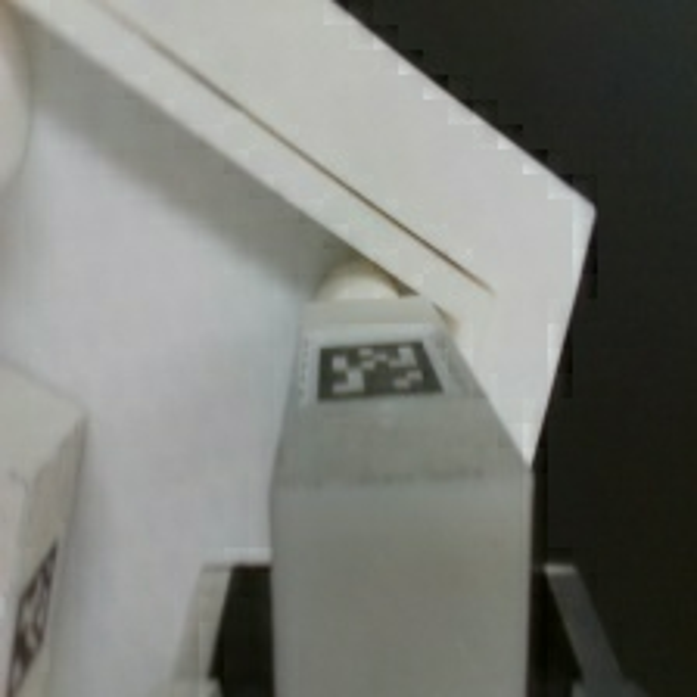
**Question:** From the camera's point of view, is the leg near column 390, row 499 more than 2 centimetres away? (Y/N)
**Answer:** Y

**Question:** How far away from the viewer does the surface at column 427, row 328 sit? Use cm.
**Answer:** About 9.7 centimetres

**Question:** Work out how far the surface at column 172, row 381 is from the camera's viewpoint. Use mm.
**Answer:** About 149 millimetres

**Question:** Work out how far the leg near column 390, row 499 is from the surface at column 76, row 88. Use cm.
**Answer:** About 12.6 centimetres

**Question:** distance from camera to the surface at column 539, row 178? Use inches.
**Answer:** About 4.8 inches

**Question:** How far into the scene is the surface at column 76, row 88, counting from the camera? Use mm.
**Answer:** About 138 millimetres

